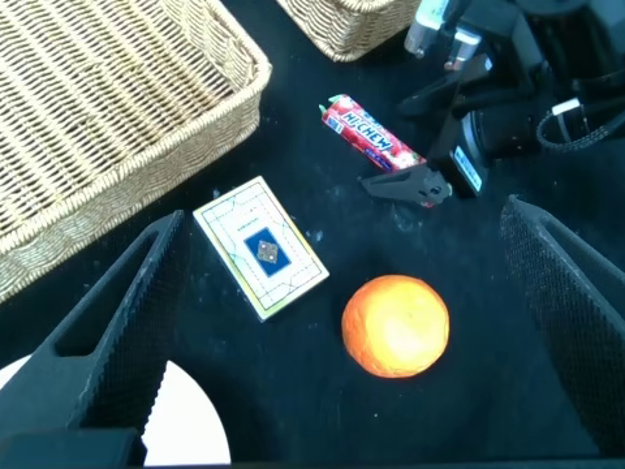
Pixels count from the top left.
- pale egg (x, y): No pale egg in this image.
- closer one (the spot at (608, 151), the card box at (261, 245)): card box at (261, 245)
- depth to the spot at (569, 63) (cm): 22.0
